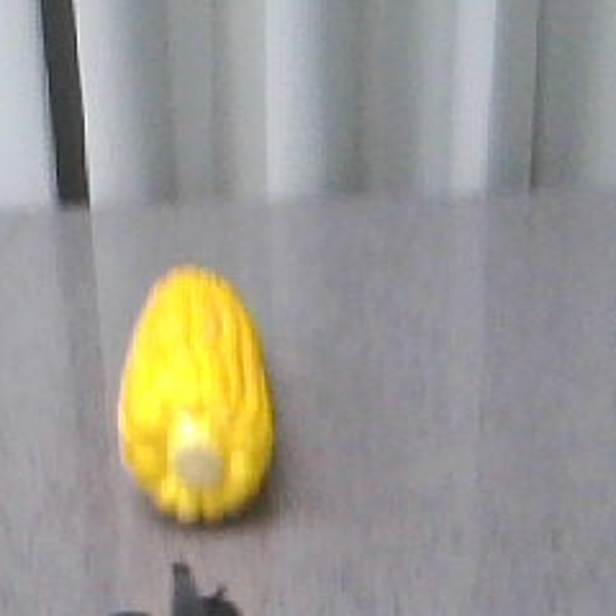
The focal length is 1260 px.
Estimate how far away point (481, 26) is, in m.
0.71
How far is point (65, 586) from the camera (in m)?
0.37
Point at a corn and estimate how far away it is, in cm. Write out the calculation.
Location: (193, 417)
Edges: (121, 395), (270, 395)
Span in pixels = 270 - 121 = 149 px
Actual span ≈ 4.8 cm
Distance = focal length × actual span / span in pixels = 1260 × 4.8 / 149 = 40.6 cm
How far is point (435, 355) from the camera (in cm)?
52.7
